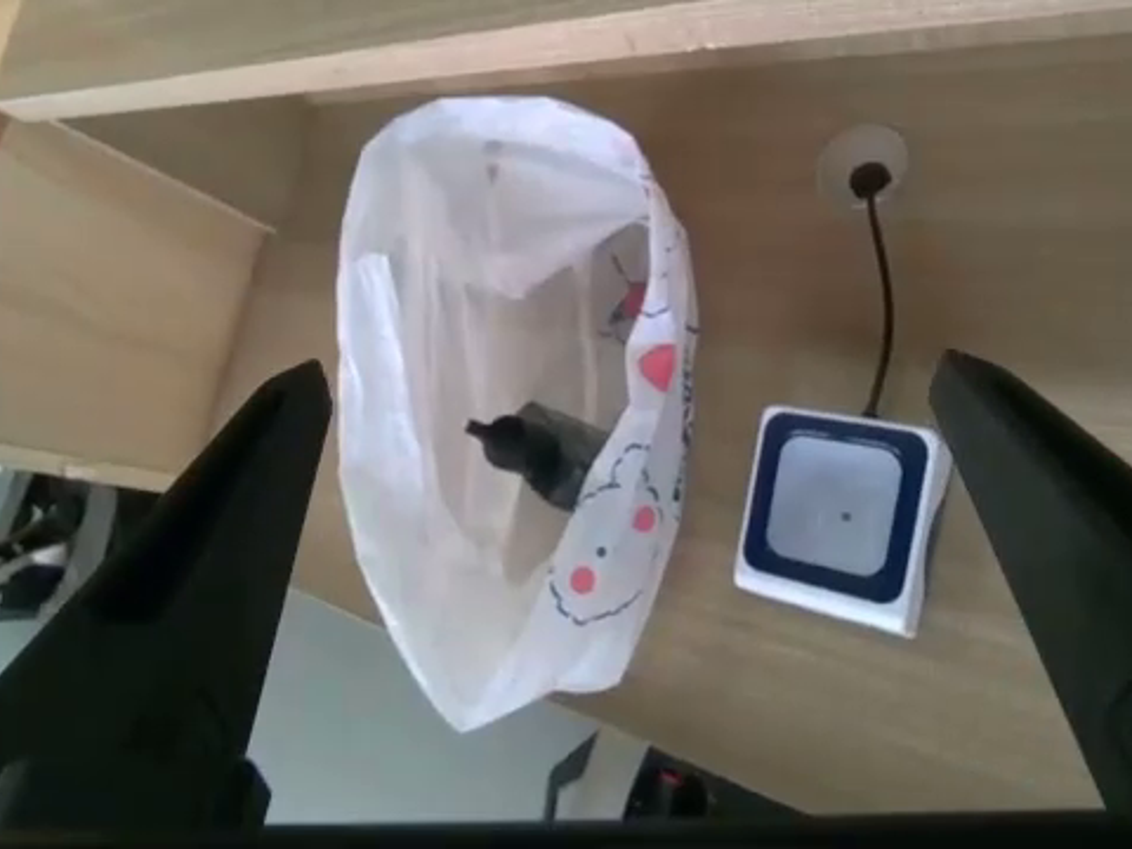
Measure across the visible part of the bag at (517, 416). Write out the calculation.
Actual span ~ 34.2 cm
Edge pixels: (517, 100), (517, 706)
Span in pixels = 706 - 100 = 606 px
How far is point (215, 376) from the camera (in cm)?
78.5
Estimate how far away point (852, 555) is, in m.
0.399
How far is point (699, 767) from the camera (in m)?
0.469
